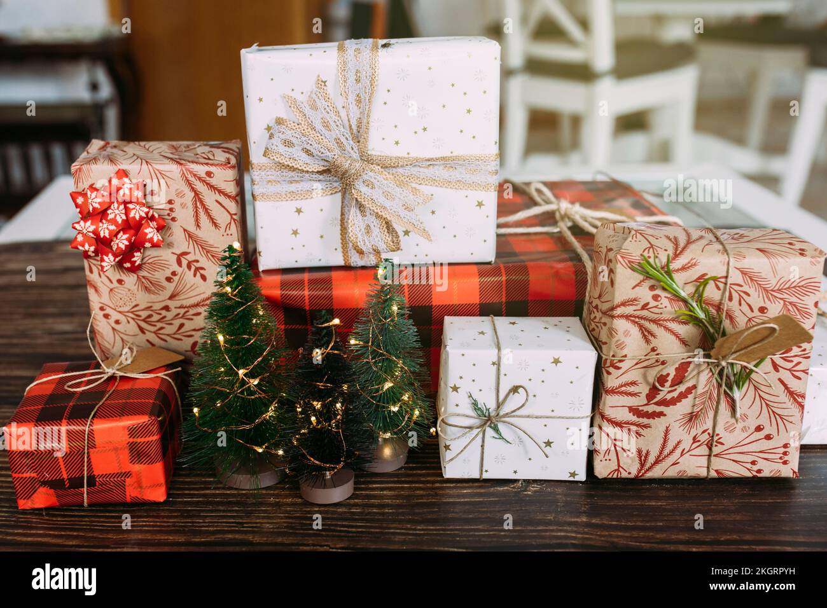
Prompt: how wide would u say the lace ribbon bow at x=353, y=165 is
Response: 195 mm.

Prompt: Please report the distance between the lens and the lace ribbon bow at x=353, y=165.
Response: 982 mm.

